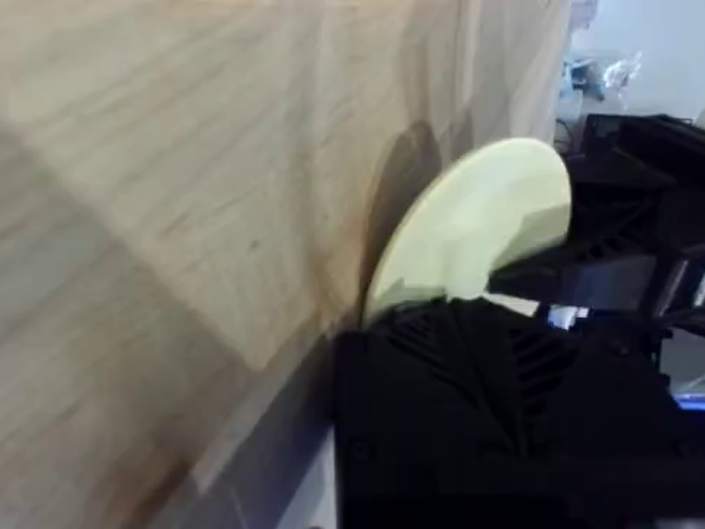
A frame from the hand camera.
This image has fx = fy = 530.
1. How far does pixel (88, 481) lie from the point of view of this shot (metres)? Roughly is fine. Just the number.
0.08
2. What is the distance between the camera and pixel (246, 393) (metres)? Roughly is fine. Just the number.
0.12
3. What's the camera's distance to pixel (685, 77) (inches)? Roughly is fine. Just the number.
85
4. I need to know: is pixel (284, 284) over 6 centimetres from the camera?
Yep.
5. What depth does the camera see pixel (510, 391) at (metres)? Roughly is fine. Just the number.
0.15
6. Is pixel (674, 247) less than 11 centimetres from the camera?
Nope.
